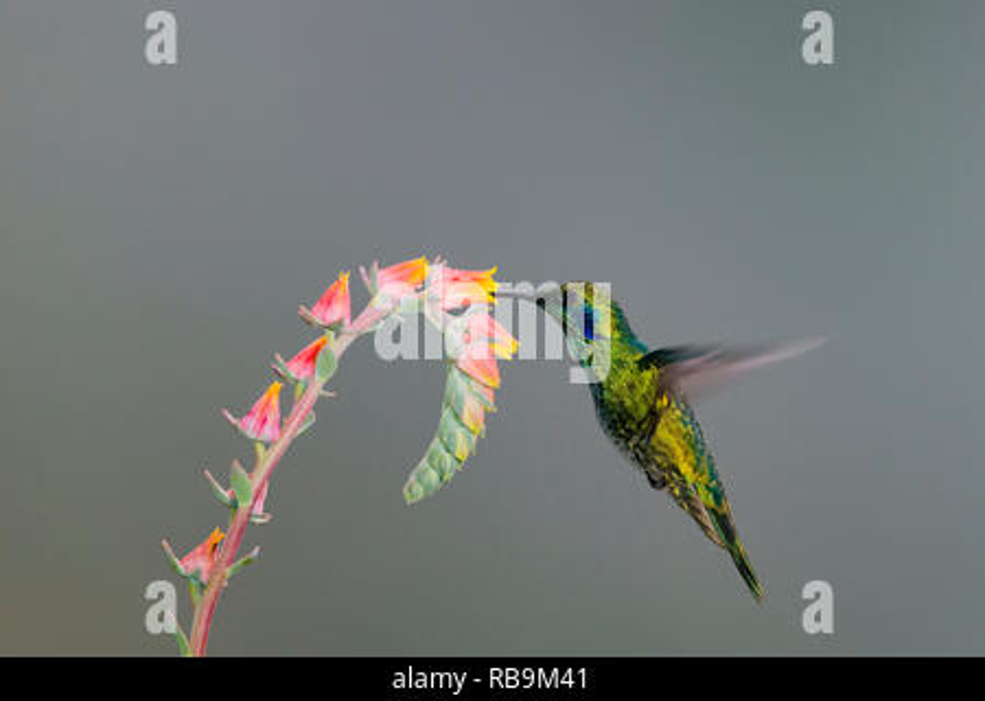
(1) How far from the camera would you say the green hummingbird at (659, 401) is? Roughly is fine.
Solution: 0.39 meters.
